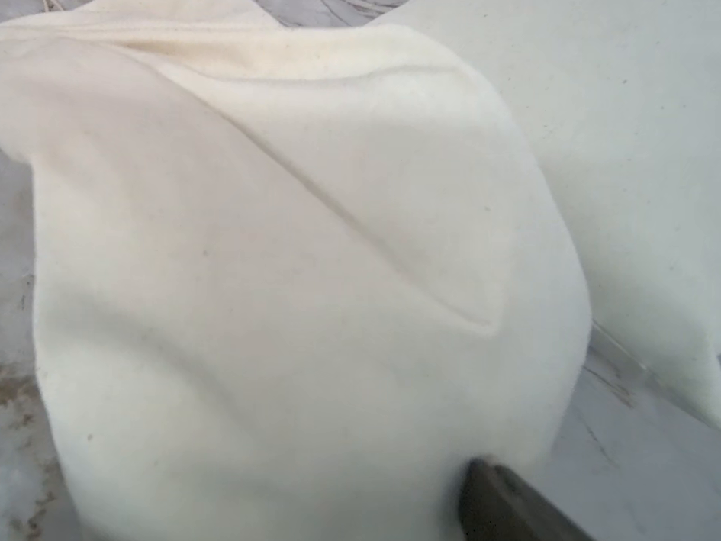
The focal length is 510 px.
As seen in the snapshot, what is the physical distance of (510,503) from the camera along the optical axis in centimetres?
9.6

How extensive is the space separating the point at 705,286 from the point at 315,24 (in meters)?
0.220

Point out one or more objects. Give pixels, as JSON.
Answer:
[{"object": "different cream sack", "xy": [301, 259]}]

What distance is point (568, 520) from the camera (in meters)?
0.093

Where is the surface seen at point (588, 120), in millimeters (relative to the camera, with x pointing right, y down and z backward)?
(67, -44, -177)

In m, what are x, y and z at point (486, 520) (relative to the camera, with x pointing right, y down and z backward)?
(0.020, 0.039, -0.103)

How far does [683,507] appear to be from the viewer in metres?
0.212

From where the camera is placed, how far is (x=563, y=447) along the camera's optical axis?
207 mm

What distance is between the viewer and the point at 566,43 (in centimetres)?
18.3

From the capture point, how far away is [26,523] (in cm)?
13.1

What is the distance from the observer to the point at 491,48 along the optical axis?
185 mm

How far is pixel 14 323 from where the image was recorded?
0.153 metres

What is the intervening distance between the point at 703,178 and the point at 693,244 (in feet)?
0.060

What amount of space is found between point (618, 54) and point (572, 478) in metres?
0.129

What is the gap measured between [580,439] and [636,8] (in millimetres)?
135
